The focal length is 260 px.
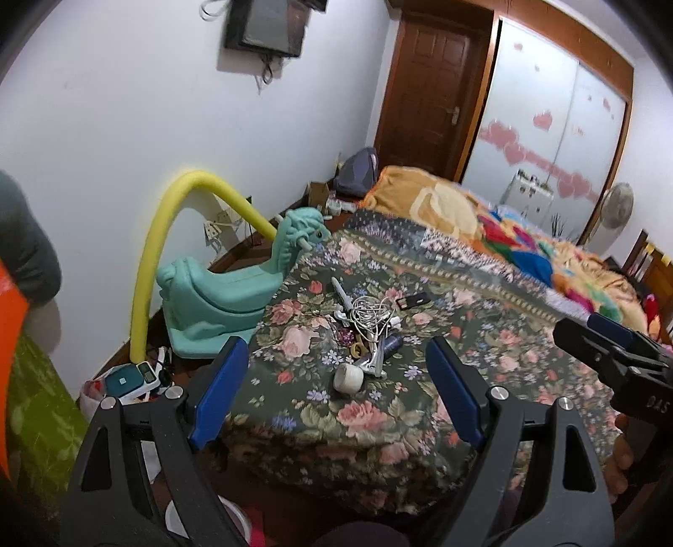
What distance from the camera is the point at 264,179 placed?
120.7 cm

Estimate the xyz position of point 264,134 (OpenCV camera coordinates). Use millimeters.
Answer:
(-334, -627, 1037)

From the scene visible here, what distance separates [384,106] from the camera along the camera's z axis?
2.343 metres

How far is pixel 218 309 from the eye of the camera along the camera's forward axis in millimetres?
720

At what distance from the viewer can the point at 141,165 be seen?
1.744ft

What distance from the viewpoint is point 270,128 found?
1057 millimetres

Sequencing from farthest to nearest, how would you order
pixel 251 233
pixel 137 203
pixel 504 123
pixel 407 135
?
pixel 407 135 → pixel 504 123 → pixel 251 233 → pixel 137 203

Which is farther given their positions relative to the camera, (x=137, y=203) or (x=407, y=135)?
(x=407, y=135)

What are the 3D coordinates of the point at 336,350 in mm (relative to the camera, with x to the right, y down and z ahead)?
(-1, 111, 353)

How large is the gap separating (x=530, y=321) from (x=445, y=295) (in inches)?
9.47

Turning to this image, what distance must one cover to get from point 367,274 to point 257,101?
2.936ft

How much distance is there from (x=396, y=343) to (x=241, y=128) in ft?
3.202

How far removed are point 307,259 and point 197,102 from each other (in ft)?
2.198

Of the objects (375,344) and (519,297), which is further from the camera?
(519,297)

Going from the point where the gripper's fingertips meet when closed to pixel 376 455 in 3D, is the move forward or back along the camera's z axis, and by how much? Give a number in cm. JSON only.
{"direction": "forward", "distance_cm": 11.0}

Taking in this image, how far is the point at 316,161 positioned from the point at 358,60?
0.981 m

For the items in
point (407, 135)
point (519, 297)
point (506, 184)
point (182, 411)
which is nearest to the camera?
point (182, 411)

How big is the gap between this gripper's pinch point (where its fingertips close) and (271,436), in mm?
205

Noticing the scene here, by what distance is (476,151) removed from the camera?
69.08 inches

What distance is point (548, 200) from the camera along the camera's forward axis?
4.587 feet

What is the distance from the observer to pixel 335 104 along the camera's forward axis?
1559 millimetres

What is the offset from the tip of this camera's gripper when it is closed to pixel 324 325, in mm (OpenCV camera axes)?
(-18, 45, 241)

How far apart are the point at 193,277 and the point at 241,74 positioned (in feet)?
2.497

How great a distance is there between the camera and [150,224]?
25.59 inches

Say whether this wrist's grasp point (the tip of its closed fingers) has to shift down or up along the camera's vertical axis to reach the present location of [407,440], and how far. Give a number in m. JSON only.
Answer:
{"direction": "down", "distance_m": 0.162}

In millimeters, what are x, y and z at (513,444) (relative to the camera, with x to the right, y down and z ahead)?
(52, 50, 49)

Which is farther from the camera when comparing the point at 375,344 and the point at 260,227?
the point at 260,227
